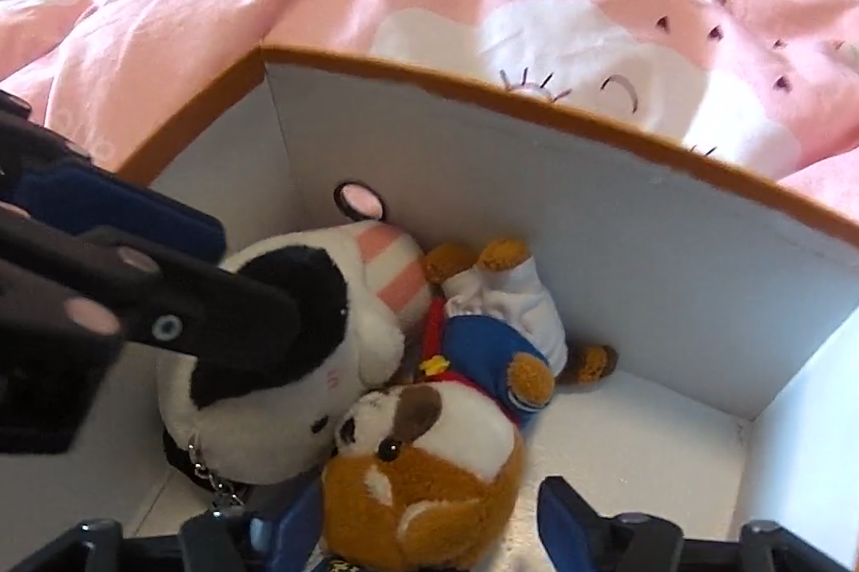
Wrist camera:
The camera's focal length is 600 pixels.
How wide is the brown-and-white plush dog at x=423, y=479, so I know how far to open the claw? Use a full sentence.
Edge to edge, the brown-and-white plush dog at x=423, y=479 spans 57 millimetres.
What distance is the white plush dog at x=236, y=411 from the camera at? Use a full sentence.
In camera coordinates, the white plush dog at x=236, y=411 has a depth of 163 millimetres.
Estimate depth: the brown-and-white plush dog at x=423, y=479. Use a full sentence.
The range from the camera to the brown-and-white plush dog at x=423, y=479 is 162 millimetres.
